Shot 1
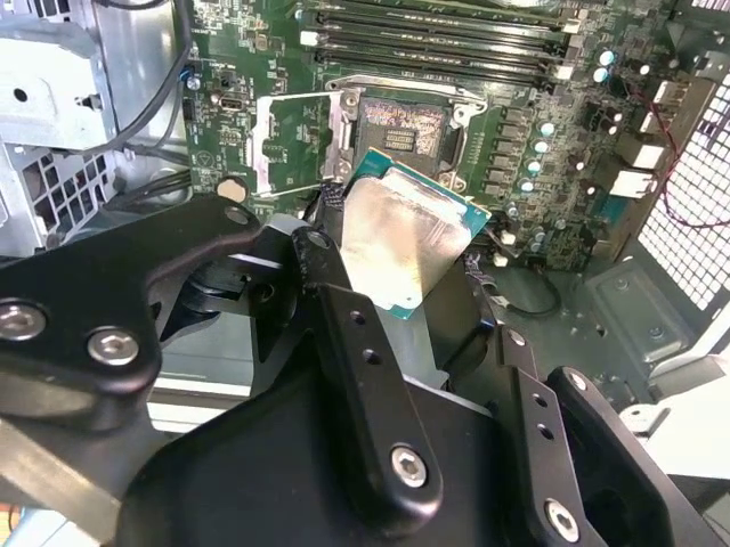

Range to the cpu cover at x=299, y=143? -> ~304 mm
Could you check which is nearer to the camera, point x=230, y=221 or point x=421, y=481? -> point x=421, y=481
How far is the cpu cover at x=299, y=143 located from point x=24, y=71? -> ~150 mm
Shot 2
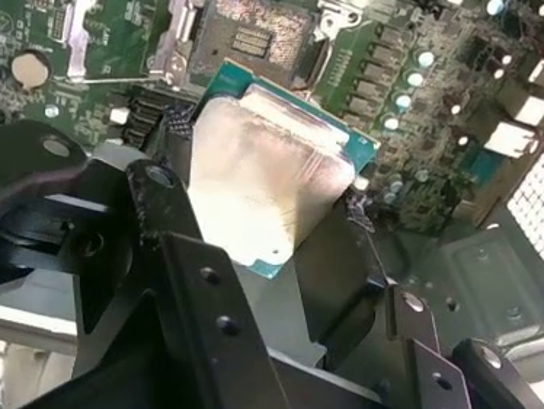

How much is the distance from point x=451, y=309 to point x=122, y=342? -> ~256 mm
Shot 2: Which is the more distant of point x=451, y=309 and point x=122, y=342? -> point x=451, y=309
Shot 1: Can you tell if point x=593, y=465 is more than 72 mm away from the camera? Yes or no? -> yes
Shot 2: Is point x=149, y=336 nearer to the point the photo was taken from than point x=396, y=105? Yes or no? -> yes
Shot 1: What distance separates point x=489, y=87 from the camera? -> ~280 mm
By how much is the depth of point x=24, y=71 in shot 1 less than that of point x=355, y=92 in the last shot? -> 131 mm
